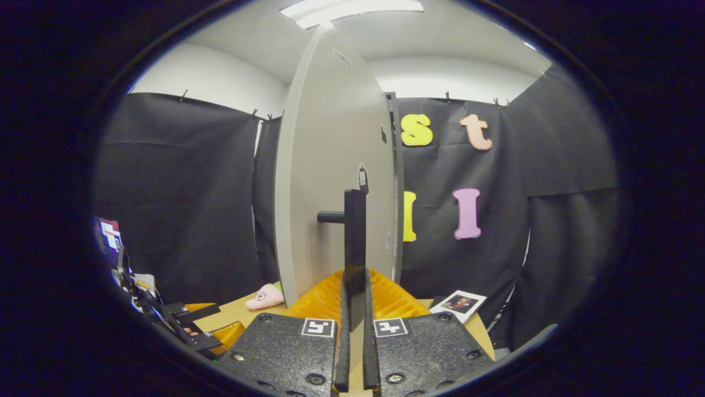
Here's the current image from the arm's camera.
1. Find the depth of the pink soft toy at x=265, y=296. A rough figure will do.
Roughly 0.62 meters.
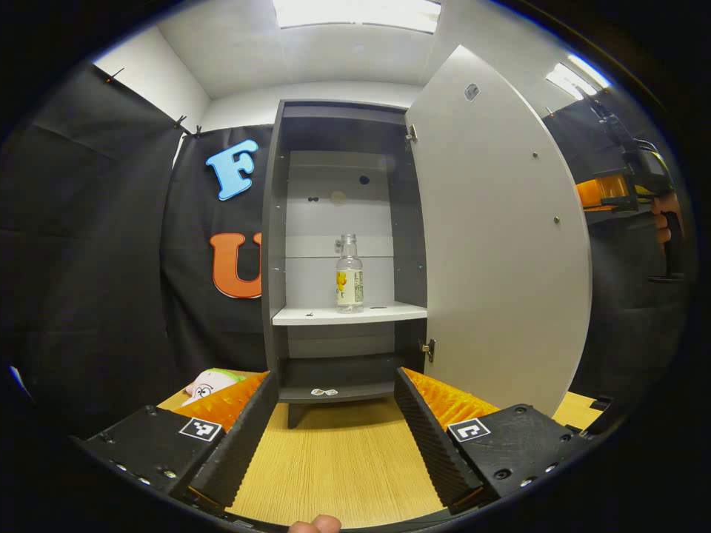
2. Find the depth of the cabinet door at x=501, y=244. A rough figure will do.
Roughly 0.27 meters.
